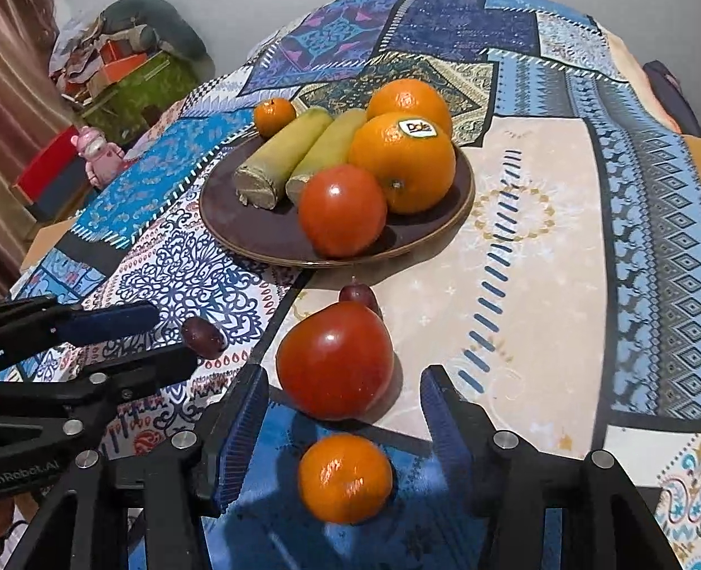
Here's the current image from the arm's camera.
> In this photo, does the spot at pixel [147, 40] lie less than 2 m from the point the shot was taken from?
Yes
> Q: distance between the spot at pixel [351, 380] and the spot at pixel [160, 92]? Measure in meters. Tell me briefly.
They're about 1.645 m apart.
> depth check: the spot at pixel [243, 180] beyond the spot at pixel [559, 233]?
Yes
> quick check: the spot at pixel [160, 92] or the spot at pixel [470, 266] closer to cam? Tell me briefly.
the spot at pixel [470, 266]
